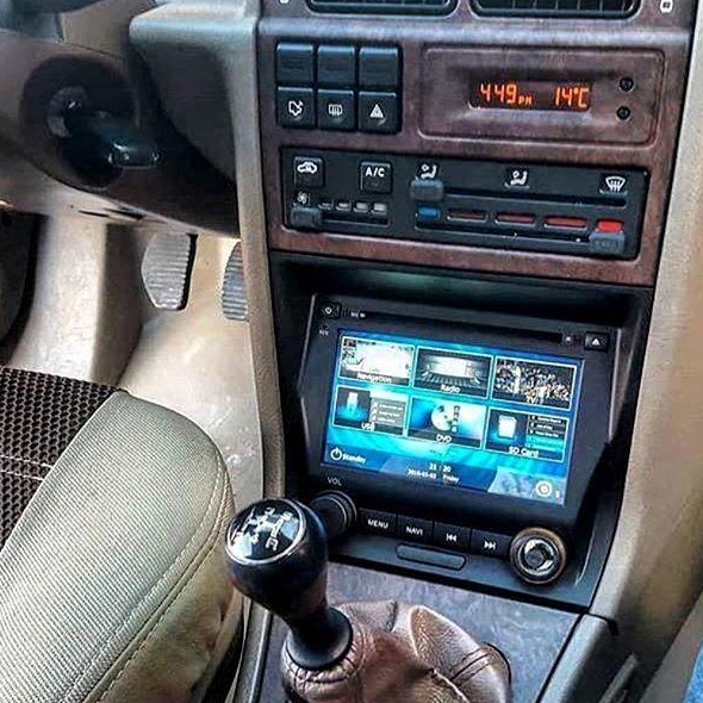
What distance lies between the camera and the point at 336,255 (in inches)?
37.9

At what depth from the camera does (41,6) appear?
2.91 feet

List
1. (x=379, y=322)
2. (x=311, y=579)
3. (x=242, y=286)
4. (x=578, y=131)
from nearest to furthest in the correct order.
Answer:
(x=311, y=579) < (x=578, y=131) < (x=379, y=322) < (x=242, y=286)

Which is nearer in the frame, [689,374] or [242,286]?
[689,374]

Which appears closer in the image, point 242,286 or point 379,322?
point 379,322

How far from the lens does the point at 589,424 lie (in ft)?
3.06

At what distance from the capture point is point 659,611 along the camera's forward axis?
1.02 m

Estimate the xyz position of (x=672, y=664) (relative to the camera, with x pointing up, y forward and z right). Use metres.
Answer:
(-0.33, 1.22, 0.34)

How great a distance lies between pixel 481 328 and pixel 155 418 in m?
0.28

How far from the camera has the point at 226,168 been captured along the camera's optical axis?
3.46ft

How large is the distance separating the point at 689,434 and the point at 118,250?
2.94 ft

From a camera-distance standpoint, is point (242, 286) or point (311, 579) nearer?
point (311, 579)

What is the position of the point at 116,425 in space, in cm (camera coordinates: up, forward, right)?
(-5, 85, -17)

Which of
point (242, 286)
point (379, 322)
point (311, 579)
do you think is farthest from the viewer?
point (242, 286)

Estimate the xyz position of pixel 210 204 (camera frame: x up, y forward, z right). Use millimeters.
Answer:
(147, 1165, -141)

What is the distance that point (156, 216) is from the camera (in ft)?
3.88

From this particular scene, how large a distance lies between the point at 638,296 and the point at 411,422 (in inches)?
8.7

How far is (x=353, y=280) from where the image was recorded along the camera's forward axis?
3.29 feet

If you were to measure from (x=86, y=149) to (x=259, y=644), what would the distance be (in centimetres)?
45

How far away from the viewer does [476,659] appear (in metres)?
0.91

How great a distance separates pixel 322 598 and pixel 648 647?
440 millimetres

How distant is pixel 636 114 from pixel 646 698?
67cm

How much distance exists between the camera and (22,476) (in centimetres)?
81
